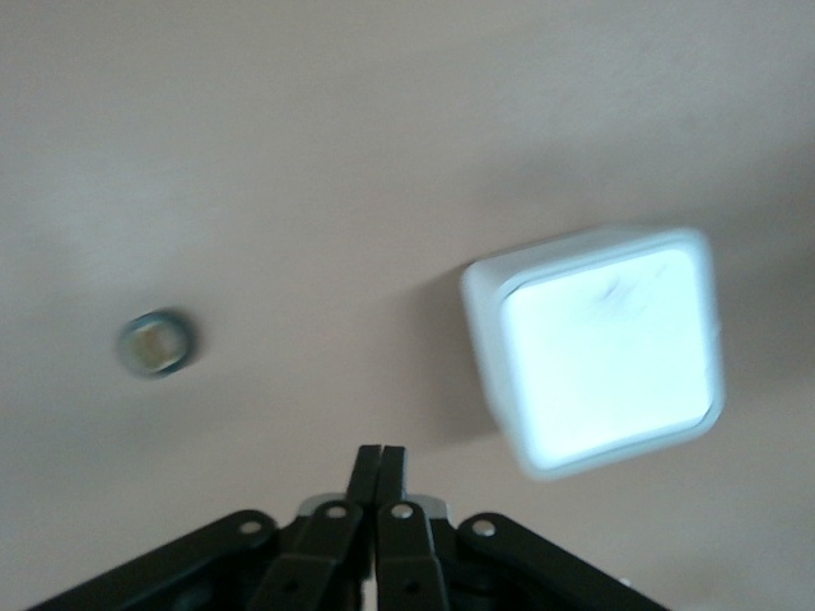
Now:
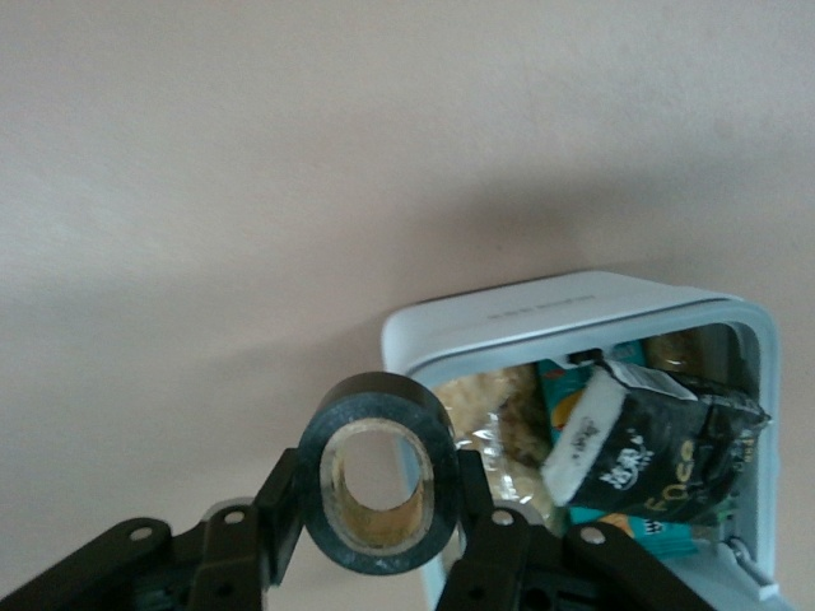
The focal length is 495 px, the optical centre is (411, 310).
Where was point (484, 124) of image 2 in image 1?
[525, 131]
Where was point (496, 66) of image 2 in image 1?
[531, 91]
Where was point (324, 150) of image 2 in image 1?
[419, 157]
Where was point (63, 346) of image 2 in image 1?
[254, 300]
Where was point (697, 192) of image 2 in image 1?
[676, 166]
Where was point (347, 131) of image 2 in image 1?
[434, 143]
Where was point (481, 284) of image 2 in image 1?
[528, 240]
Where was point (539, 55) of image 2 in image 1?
[560, 81]
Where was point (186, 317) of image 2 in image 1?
[333, 275]
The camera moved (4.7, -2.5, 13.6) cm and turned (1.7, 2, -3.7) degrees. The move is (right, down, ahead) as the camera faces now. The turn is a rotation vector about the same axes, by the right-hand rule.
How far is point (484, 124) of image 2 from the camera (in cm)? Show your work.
Match in image 1: (525, 131)
Lens distortion: small
Without the rotation = (525, 131) rotated by (-1.7, -2, 3.7) degrees = (517, 156)
Disparity in x = 517 − 484 = 33 px
Pixels from centre = 517 − 411 = 106 px
Depth = (focal length × move right − pixels from centre × move ahead) / disparity = (495 × 4.7 − 106 × 13.6) / 33 = (2326.5 − 1441.6) / 33 = 884.9 / 33 = 26.8 cm
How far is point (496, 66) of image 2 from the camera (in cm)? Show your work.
Match in image 1: (531, 91)
Lens distortion: small
Without the rotation = (531, 91) rotated by (-1.7, -2, 3.7) degrees = (525, 117)
Disparity in y = 117 − 66 = 51 px
Pixels from centre = 117 − 310 = -193 px
Depth = (focal length × move down − pixels from centre × move ahead) / disparity = (495 × (-2.5) − (-193) × 13.6) / 51 = (-1237.5 − (-2624.8)) / 51 = 1387.3 / 51 = 27.2 cm
